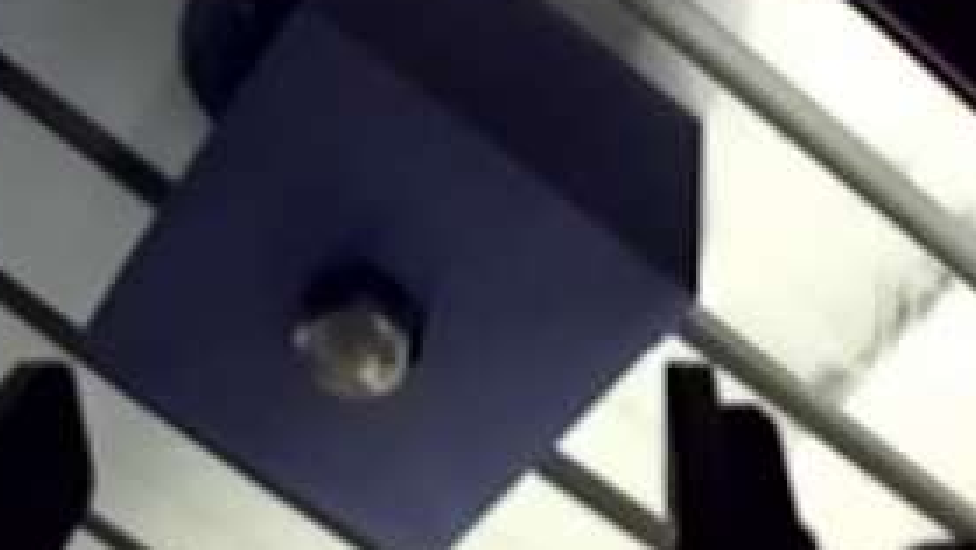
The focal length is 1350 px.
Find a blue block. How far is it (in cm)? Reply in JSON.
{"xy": [442, 148], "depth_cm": 19.6}
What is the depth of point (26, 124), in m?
0.28
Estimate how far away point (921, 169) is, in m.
0.27
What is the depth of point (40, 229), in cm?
28.9
